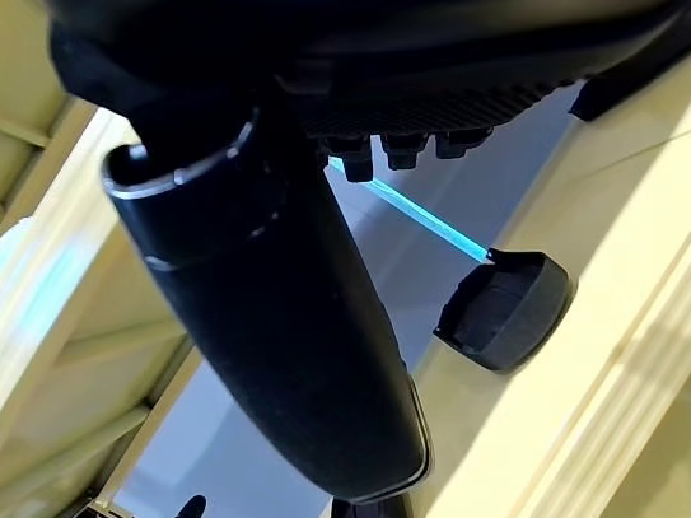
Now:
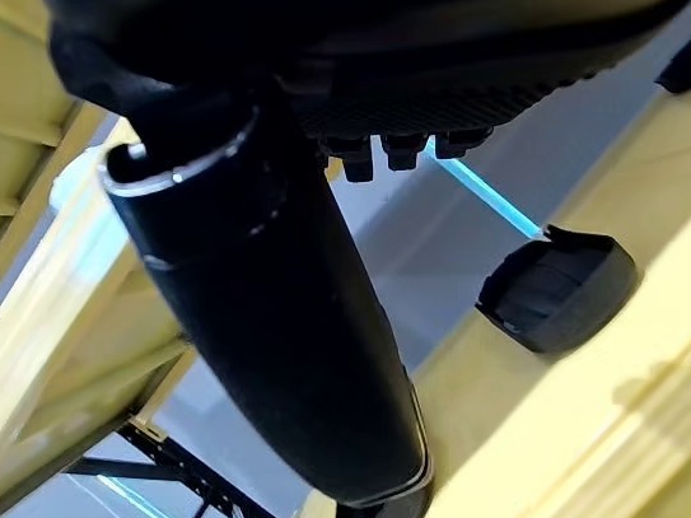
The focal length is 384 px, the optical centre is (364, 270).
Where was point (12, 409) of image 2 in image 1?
out of view
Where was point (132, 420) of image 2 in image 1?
[92, 504]
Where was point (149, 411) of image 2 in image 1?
[110, 492]
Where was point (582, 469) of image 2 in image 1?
[544, 477]
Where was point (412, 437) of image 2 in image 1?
on the gripper
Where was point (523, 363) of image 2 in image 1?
[484, 382]
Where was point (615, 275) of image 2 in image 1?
[551, 287]
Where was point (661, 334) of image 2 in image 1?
[597, 335]
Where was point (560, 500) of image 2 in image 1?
[528, 513]
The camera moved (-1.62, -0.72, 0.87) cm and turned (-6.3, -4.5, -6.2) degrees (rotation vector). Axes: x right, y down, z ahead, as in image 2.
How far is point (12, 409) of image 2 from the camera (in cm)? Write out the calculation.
Same point in image 1: out of view, so can't triangulate
Depth ≈ 29.0 cm
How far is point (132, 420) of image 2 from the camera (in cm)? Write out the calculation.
Same point in image 1: (92, 504)
Lens distortion: small
Without the rotation = (92, 504) rotated by (6.3, 4.5, 6.2) degrees = (129, 414)
Disparity in y = 414 − 420 = -6 px, too small to triangulate
Depth ≈ 79.5 cm
